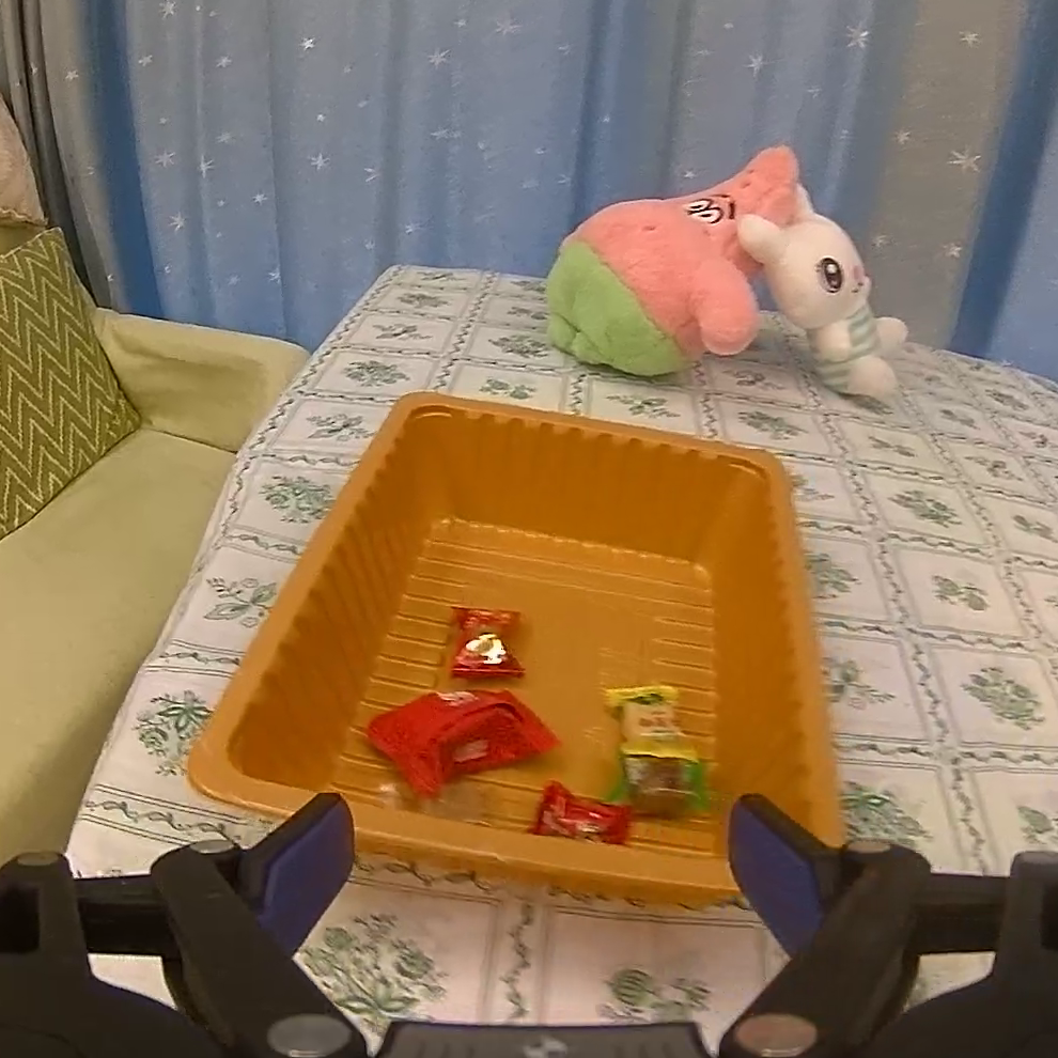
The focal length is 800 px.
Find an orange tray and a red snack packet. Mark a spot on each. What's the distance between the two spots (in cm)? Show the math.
Orange tray: pixel (646, 553), depth ≈ 44.9 cm
Red snack packet: pixel (562, 813), depth ≈ 29.3 cm
Offset in the image plane ≈ 12.1 cm
Depth offset = 44.9 − 29.3 = 15.6 cm
Distance = √(offset in the image plane² + depth offset²) = √(12.1² + 15.6²) = 19.7 cm
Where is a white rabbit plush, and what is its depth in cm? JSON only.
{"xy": [818, 278], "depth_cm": 57.3}
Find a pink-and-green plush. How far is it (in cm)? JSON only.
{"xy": [651, 288], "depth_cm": 55.2}
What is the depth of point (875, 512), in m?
0.508
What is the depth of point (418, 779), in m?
0.303
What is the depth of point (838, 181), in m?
0.802
